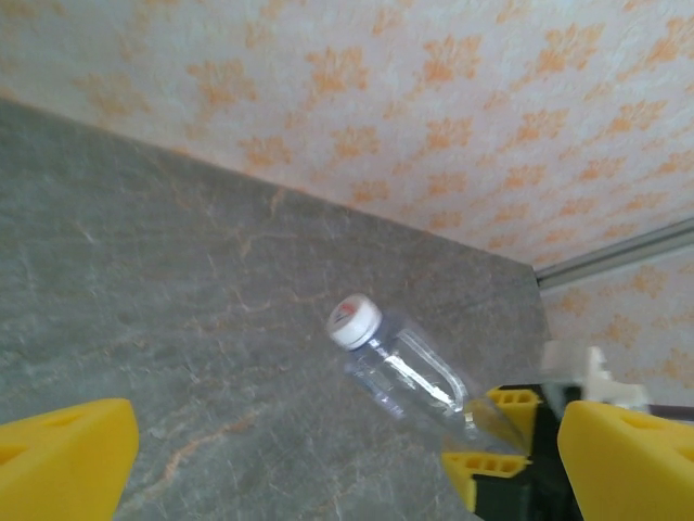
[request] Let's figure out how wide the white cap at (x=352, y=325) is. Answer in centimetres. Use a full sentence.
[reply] The real width of the white cap at (x=352, y=325) is roughly 3.3 centimetres.
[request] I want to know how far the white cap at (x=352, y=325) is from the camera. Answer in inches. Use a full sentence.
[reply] From the lens, the white cap at (x=352, y=325) is about 10.3 inches away.
